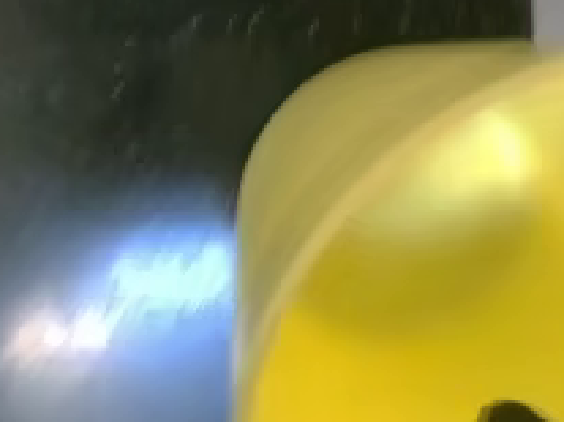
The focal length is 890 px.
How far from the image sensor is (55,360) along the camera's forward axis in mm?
161

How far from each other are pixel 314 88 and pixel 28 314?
2.58 inches

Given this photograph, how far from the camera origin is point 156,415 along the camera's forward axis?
169 mm

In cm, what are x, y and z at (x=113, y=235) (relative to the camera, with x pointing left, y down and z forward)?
(3.1, 0.4, 15.8)

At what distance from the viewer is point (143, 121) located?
0.154 meters

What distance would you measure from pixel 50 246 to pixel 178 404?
1.57 inches

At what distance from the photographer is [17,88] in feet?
0.482

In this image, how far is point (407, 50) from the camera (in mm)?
159

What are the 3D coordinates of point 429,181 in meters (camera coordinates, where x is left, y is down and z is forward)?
(-0.026, -0.005, 0.162)

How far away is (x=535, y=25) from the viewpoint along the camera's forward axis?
16.8 centimetres

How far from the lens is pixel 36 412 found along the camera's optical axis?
0.534 feet

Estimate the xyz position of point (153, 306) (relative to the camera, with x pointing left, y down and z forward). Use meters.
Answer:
(0.024, 0.018, 0.163)

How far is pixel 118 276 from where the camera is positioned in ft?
0.525

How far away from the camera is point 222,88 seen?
0.511 feet

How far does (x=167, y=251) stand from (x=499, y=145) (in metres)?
0.062
